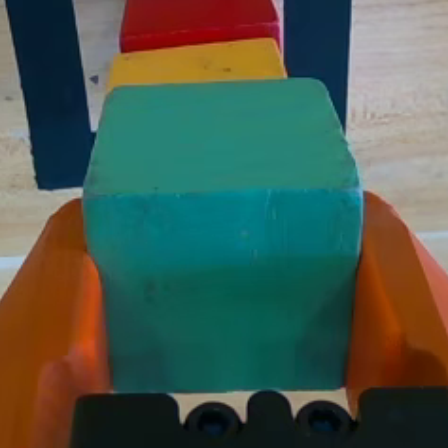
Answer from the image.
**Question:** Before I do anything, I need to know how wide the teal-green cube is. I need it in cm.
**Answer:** 4

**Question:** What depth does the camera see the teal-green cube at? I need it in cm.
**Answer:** 11

